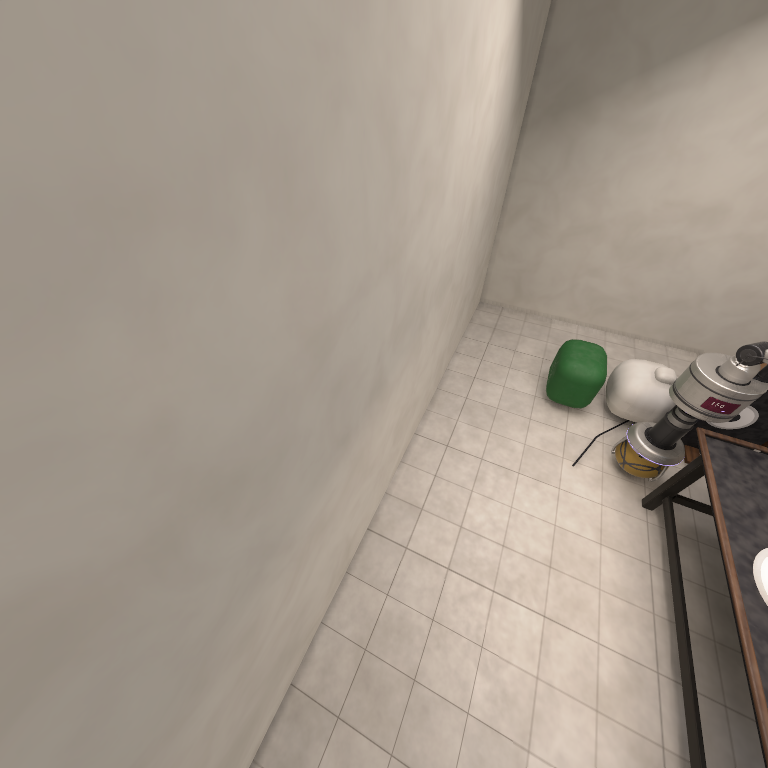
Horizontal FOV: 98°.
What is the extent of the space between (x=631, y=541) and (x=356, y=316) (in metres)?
2.515

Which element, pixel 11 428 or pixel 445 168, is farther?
pixel 445 168

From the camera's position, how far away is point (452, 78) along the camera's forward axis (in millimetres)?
1219

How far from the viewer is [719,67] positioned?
2.312 metres

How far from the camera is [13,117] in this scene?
0.309 meters

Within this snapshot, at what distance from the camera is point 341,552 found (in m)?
1.895

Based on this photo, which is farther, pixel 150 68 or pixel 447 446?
pixel 447 446

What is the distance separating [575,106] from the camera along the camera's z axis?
274.4cm

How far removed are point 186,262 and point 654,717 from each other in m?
2.804

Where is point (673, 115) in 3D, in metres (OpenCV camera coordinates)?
(2.245, -2.082, 2.547)

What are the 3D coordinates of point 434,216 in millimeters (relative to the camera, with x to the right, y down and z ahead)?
(235, -780, 1529)

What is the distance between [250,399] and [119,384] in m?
0.285

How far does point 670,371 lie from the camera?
8.753 ft

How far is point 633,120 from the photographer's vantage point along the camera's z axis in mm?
2655

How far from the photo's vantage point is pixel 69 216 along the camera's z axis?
0.367m

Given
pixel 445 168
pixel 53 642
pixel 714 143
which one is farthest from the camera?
pixel 714 143

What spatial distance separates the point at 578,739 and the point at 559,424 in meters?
2.018

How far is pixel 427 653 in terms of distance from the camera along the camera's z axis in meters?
1.865

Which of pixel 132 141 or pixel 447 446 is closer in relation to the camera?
pixel 132 141

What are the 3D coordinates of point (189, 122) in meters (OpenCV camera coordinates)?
(-0.266, -0.357, 0.449)

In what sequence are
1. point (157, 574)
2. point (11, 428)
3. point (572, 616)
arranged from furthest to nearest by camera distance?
point (572, 616), point (157, 574), point (11, 428)

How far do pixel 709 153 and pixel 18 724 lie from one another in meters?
4.429

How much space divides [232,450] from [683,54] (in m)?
3.863
